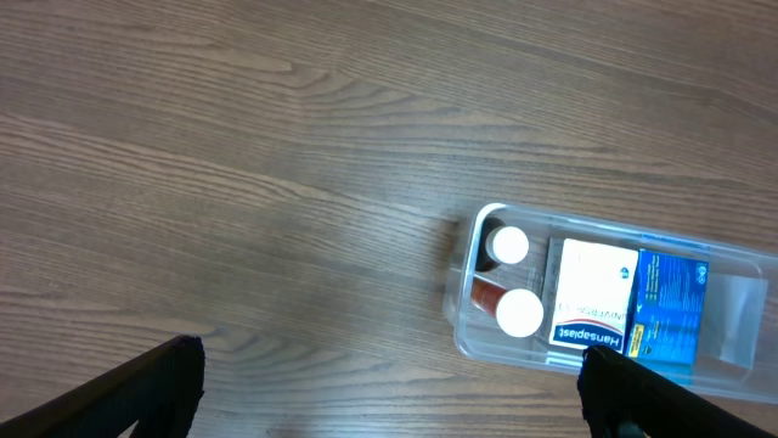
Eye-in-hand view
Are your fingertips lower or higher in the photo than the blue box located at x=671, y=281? The fingertips are lower in the photo.
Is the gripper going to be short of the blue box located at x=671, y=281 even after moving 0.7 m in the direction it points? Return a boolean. False
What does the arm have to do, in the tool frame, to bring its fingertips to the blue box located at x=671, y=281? You'd move 0.291 m to the right, 0.164 m down and 0.266 m forward.
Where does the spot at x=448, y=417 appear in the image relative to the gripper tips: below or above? In the image, the spot at x=448, y=417 is below the gripper tips.
